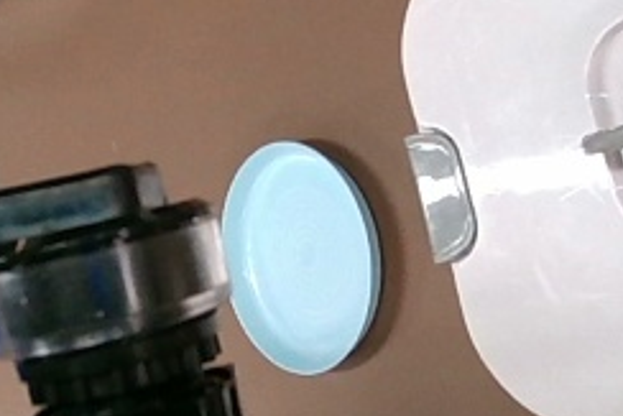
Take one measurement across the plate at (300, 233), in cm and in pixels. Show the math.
True size ≈ 18.1 cm
Opposite edges: (286, 141), (319, 371)
Apparent size = √((319 − 286)² + (371 − 141)²) = 232 px
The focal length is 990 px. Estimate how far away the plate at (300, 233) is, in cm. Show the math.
Distance from the camera = focal length × true size / apparent size = 990 × 18.1 / 232 = 77.2 cm
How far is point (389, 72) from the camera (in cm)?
71.3
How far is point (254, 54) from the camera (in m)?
0.84
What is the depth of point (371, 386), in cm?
74.2
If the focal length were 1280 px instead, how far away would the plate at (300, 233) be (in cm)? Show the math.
Distance from the camera = focal length × true size / apparent size = 1280 × 18.1 / 232 = 99.9 cm
